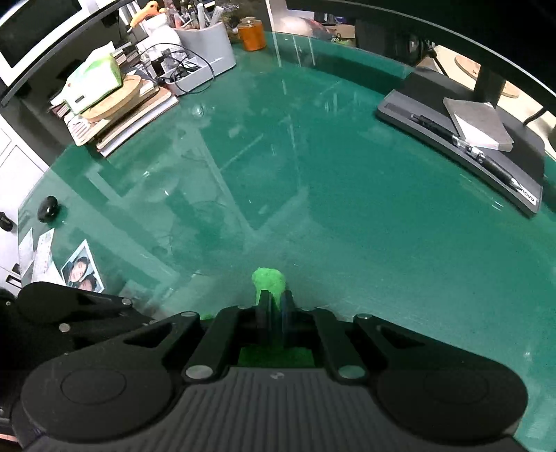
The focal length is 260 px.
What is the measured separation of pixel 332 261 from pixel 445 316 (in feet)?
0.351

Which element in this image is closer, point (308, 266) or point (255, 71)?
point (308, 266)

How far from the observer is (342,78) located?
319 mm

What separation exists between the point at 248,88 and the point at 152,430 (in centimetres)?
39.9

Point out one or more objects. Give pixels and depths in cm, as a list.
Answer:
- pen (466, 149): 21.1 cm

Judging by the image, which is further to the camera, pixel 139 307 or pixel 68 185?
pixel 68 185

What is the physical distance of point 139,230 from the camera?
0.258 metres

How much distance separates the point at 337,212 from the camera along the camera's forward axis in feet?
0.734

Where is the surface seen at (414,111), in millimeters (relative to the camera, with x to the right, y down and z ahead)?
(166, -146, 248)

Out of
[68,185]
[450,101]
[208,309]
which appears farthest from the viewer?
[68,185]

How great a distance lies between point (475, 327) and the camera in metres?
0.155

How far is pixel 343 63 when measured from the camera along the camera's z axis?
1.110ft

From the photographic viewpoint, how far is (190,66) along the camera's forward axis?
34.8 centimetres

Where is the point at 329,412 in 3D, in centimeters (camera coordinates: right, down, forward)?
(1.1, 3.7, 4.3)

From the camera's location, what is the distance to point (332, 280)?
19.9cm

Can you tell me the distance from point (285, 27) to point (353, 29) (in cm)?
58.8

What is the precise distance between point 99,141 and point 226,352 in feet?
1.315

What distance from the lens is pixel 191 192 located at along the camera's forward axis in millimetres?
267
